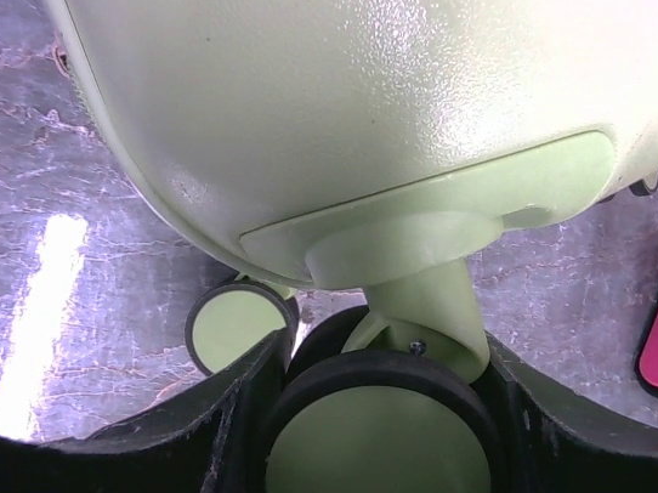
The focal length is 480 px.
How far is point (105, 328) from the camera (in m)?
0.255
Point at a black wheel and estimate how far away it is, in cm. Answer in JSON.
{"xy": [378, 466], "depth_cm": 9.3}
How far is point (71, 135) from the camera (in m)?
0.242
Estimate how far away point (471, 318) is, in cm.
11.0
